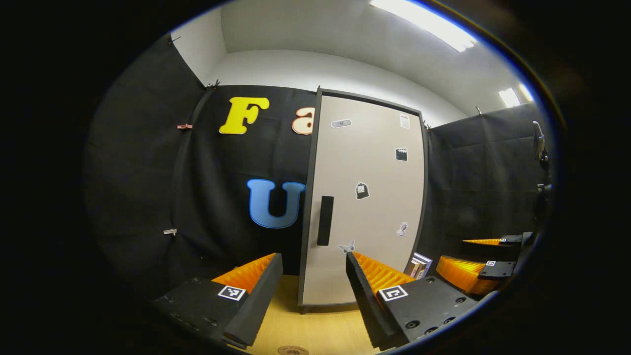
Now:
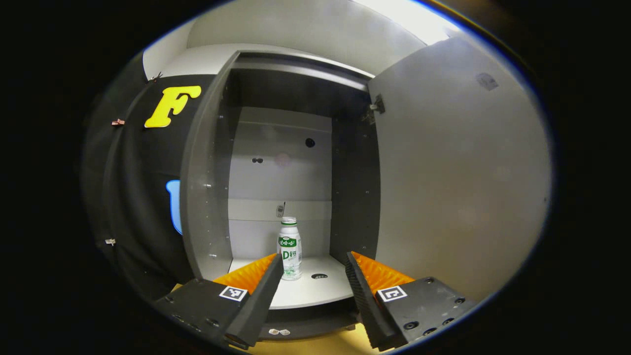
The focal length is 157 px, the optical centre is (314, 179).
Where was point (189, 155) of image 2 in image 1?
[312, 173]
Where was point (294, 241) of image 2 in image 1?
hidden
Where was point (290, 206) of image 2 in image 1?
hidden
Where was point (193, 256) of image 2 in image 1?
[307, 230]
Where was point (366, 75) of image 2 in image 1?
[411, 111]
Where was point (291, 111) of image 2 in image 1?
hidden
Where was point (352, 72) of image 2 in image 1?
[402, 109]
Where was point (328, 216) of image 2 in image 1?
hidden
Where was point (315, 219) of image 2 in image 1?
hidden
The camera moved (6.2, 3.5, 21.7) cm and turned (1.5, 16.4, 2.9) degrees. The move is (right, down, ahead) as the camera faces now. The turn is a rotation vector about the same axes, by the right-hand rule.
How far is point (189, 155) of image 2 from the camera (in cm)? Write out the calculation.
In image 1: (312, 173)
Lens distortion: too large to triangulate
Depth by eye ≈ 17.6 cm
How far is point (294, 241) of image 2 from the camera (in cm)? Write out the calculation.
In image 1: hidden, so can't triangulate
Depth by eye ≈ 35.8 cm
